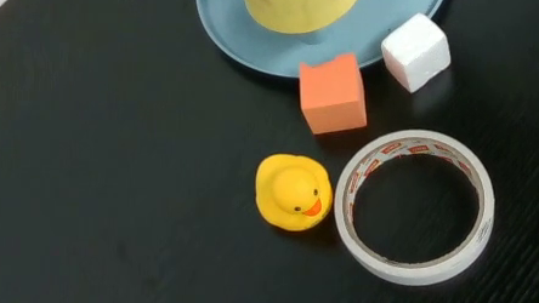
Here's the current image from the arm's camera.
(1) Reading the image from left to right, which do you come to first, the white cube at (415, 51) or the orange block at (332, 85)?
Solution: the orange block
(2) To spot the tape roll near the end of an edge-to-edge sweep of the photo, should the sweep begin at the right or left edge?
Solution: left
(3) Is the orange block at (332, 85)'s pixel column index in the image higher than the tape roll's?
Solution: no
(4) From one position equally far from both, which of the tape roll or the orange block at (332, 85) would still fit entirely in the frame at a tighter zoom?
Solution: the orange block
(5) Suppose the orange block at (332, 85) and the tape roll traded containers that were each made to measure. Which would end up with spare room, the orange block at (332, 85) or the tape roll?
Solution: the orange block
